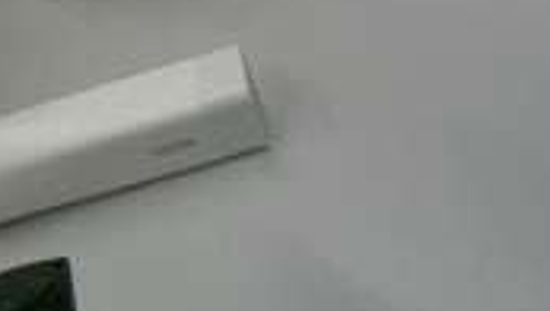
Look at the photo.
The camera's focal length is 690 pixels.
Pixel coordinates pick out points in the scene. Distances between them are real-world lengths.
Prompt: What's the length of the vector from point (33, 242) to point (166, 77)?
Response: The distance is about 5.2 cm.

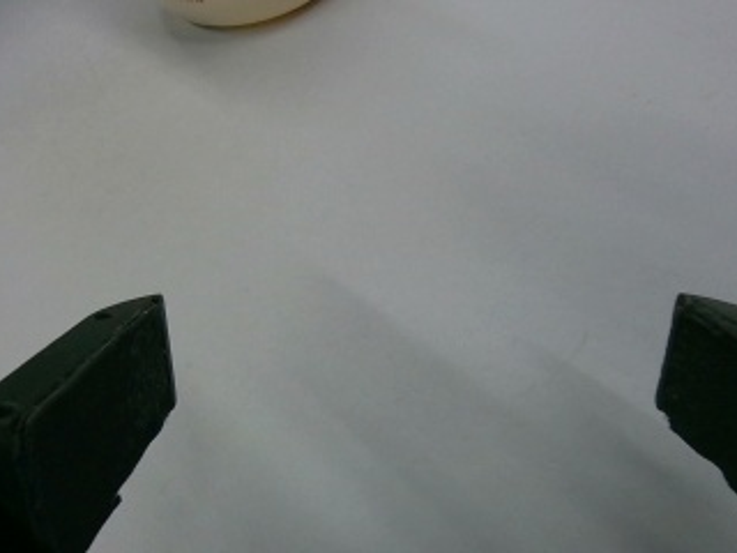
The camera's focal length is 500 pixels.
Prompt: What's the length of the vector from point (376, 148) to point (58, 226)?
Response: The distance is about 11.6 cm.

